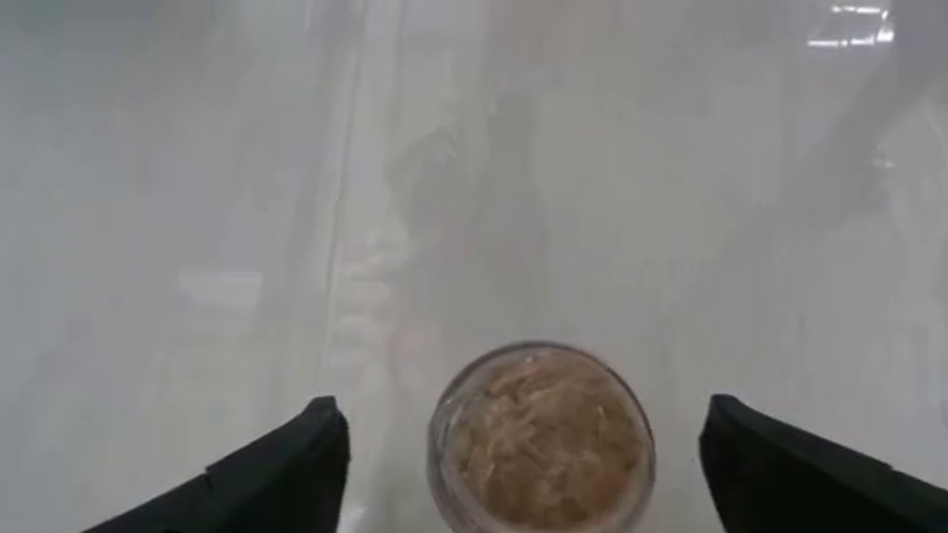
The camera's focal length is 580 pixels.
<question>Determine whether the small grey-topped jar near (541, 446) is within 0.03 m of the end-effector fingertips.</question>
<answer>Yes</answer>
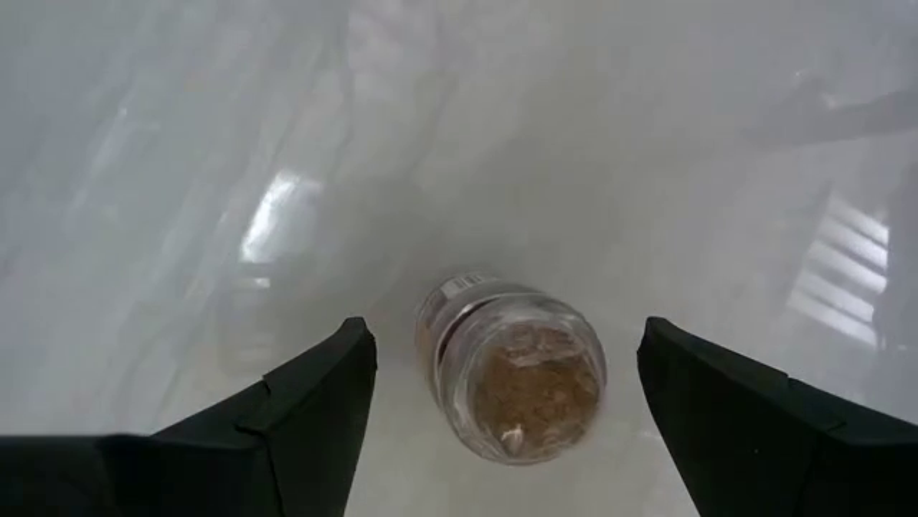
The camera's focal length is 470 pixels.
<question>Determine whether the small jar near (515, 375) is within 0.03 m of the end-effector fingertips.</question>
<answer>Yes</answer>
